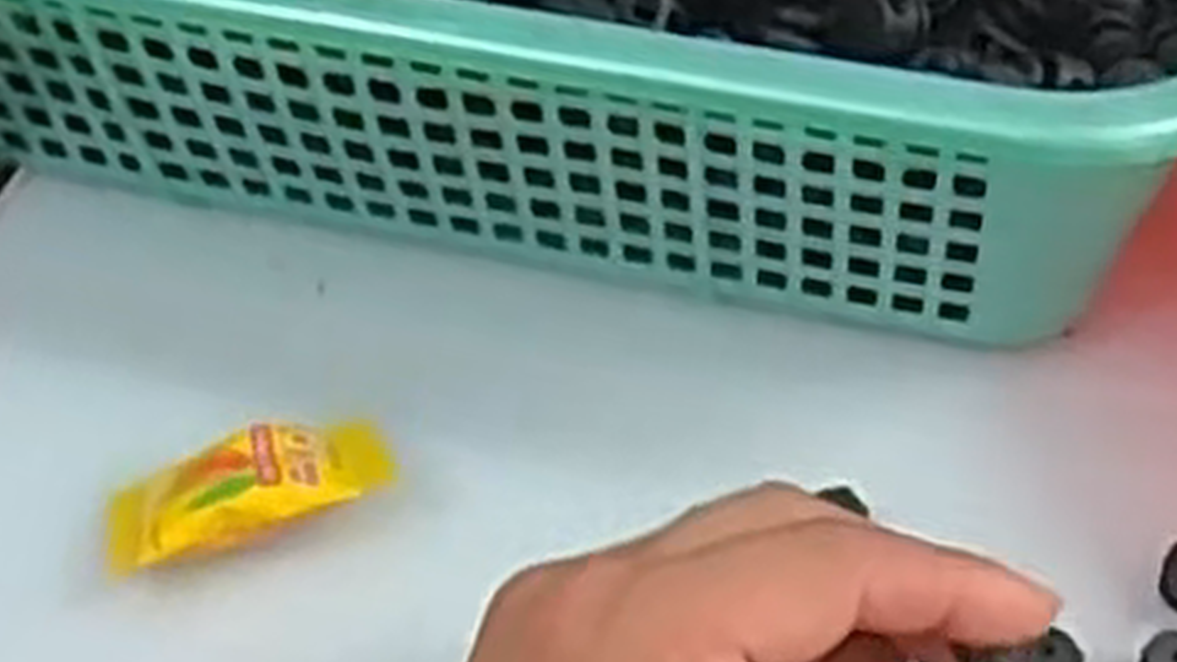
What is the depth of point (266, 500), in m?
0.390
